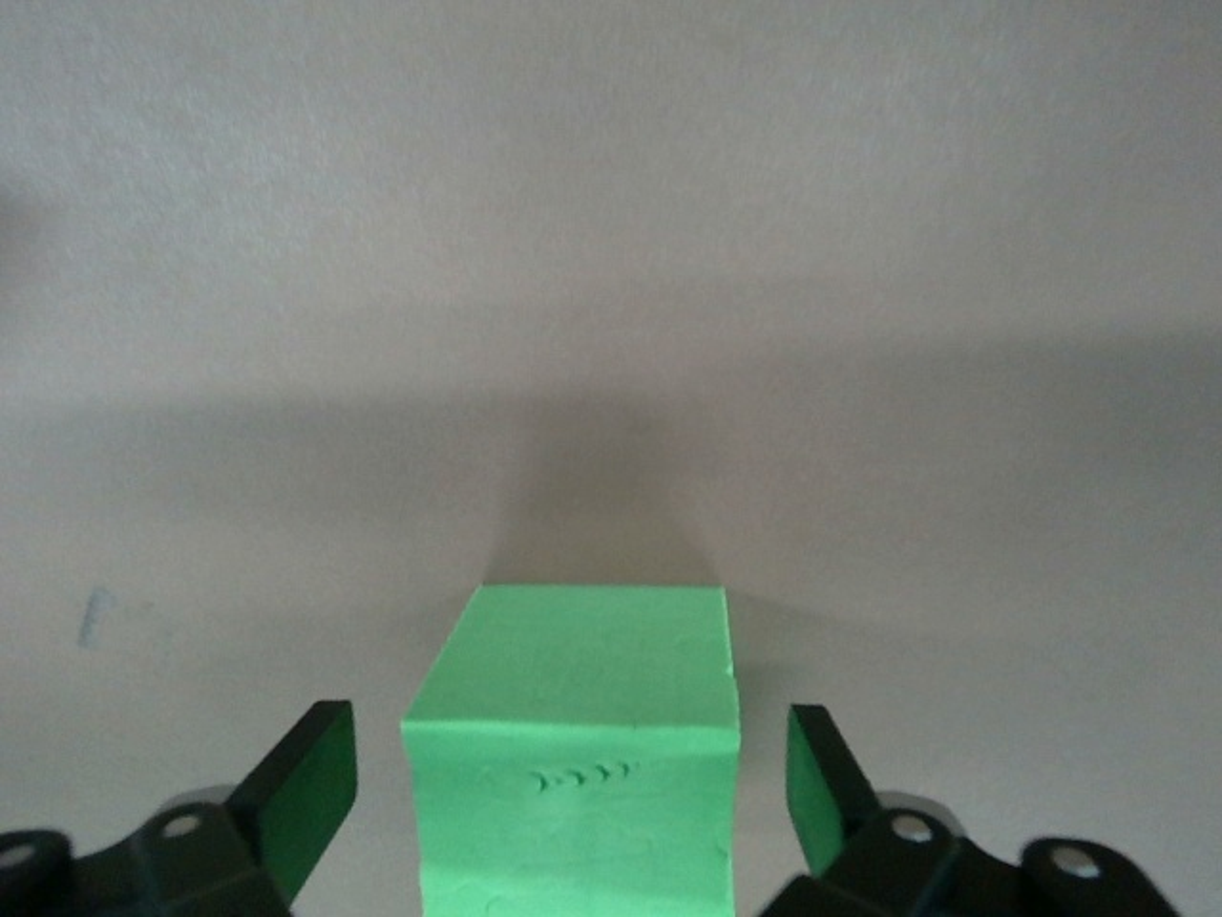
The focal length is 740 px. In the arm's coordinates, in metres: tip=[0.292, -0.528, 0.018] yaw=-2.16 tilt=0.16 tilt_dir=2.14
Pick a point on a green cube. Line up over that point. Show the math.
Green cube: pixel (577, 767)
Where the gripper would land: (570, 746)
Error right in the picture ≈ 0.005 m
Error up in the picture ≈ 0.019 m, ignoring height (the point only appears below the landing spot because of the viewpoint)
Picture right, in the arm's axes = (cos(yaw), sin(yaw)) = (cos(-2.16), sin(-2.16)) = (-0.556, -0.831)
Picture up, in the arm's axes = (-sin(yaw), cos(yaw)) = (0.831, -0.556)
Move = error right × picture right + error up × picture up = 0.005 × (-0.556, -0.831) + 0.019 × (0.831, -0.556) = (0.013, -0.015) m
Target = tip + move = (0.292, -0.528) + (0.013, -0.015) = (0.305, -0.543) m
Distance to move = √(0.013² + (-0.015)²) = 0.01985 m
Lined up to begin with (within 0.02 m)? 0.01985 < 0.02, so yes
